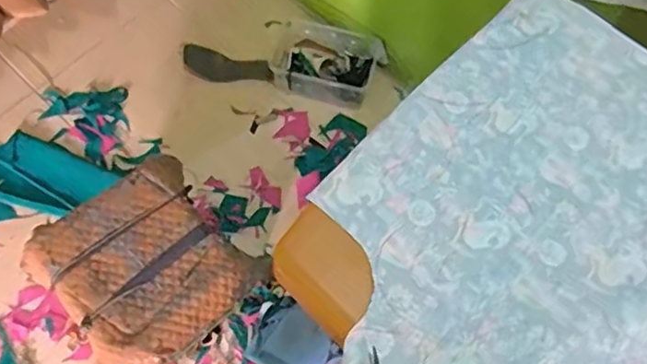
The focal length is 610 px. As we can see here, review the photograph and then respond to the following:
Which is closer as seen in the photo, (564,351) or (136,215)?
(564,351)

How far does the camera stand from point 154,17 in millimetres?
1600

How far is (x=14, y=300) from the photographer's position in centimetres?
130.4

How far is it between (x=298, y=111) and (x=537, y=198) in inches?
36.80

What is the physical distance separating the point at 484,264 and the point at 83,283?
73.4 centimetres

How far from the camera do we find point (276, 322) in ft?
4.14

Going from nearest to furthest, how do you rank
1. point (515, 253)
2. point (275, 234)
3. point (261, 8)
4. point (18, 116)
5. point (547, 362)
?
point (547, 362), point (515, 253), point (275, 234), point (18, 116), point (261, 8)

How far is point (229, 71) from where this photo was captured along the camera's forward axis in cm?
152.1

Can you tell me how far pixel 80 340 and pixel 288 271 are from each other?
1.493 feet

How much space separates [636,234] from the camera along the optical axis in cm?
60.7

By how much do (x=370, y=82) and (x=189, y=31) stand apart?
1.625 ft

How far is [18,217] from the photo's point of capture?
4.481 feet

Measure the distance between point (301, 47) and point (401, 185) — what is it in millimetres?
983

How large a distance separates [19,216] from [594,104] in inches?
47.42

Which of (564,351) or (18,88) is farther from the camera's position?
(18,88)

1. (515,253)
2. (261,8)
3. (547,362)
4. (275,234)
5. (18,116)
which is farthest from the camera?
(261,8)

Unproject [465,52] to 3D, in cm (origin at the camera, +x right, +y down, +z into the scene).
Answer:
(16.1, -14.6, 69.7)

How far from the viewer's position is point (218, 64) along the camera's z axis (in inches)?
59.89

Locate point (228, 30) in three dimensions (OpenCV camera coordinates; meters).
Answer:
(-0.246, -0.390, 1.608)

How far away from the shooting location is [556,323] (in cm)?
55.3

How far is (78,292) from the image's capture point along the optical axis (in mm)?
1040

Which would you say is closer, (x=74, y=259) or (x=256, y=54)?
(x=74, y=259)

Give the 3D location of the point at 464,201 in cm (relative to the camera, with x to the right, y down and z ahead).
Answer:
(14.3, 2.0, 61.6)
